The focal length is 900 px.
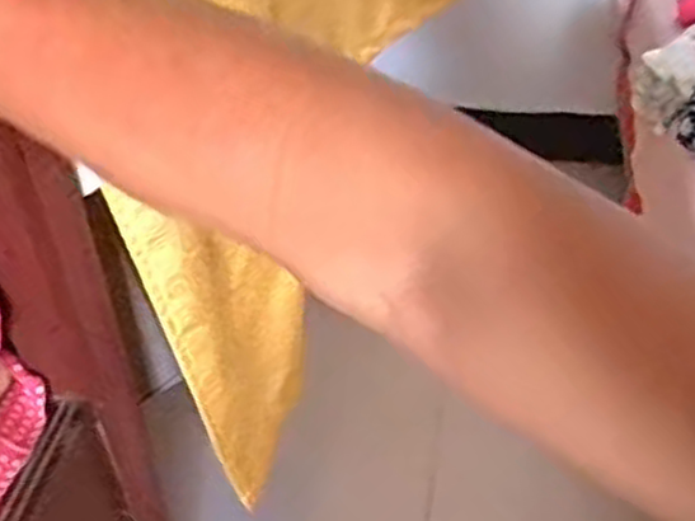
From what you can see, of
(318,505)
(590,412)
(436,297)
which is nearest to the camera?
(590,412)

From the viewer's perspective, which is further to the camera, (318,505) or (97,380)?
(318,505)

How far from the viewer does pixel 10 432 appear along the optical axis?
32.56 inches

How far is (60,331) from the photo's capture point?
0.844 meters

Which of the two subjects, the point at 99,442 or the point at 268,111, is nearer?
the point at 268,111

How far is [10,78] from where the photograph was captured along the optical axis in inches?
10.84

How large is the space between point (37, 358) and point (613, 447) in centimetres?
72.1

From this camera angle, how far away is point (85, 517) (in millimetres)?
882

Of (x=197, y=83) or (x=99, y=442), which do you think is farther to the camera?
(x=99, y=442)

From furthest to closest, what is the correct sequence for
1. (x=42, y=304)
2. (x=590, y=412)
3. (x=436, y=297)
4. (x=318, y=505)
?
(x=318, y=505)
(x=42, y=304)
(x=436, y=297)
(x=590, y=412)

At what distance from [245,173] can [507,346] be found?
89mm

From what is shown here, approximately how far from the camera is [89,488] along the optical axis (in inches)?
35.08

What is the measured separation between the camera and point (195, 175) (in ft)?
0.865

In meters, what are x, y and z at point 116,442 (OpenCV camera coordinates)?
(-0.231, 0.184, 0.916)

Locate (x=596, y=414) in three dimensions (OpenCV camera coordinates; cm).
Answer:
(6.6, 4.1, 22.9)

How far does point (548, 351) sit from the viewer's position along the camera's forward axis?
233 mm

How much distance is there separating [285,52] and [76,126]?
0.064m

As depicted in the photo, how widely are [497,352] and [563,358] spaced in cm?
2.1

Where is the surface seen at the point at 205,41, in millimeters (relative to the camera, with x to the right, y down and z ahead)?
(-39, -61, 264)

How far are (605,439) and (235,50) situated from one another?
148 mm

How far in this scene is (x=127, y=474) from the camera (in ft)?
3.165

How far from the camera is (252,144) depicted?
0.839 ft

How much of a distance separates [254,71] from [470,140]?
64mm
